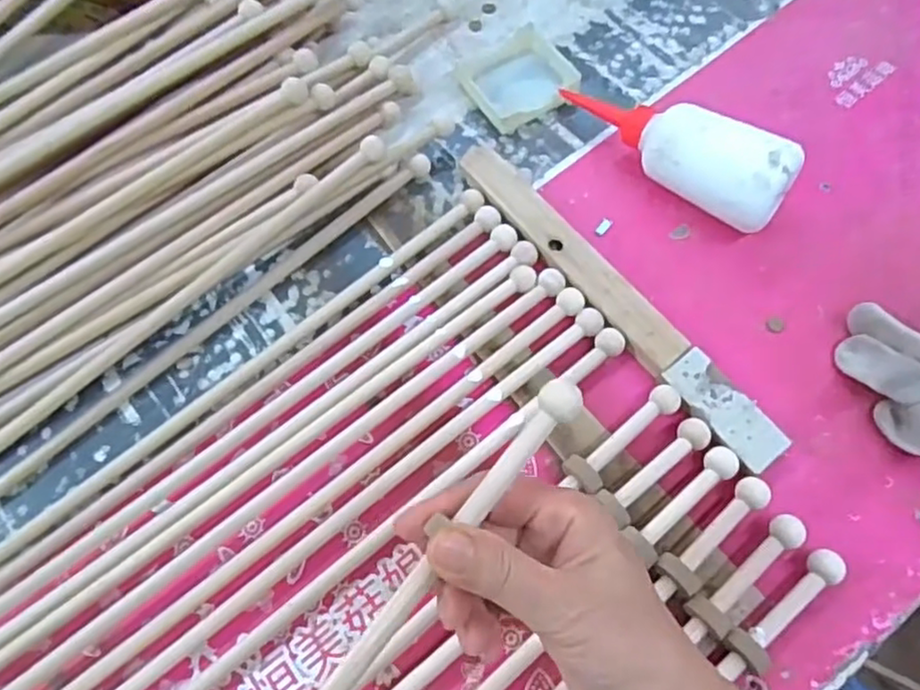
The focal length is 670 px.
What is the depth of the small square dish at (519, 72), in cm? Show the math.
Endpoints: (475, 104), (561, 54)
Physical size ≈ 7.9 cm
Size in the image = √((561 − 475)² + (104 − 54)²) = 99 px
Depth = focal length × physical size / size in the image = 670 × 7.9 / 99 = 53.5 cm
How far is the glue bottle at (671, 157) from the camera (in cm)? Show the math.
Endpoints: (558, 90), (782, 201)
Physical size ≈ 17.8 cm
Size in the image = √((782 − 558)² + (201 − 90)²) = 250 px
Depth = focal length × physical size / size in the image = 670 × 17.8 / 250 = 47.7 cm
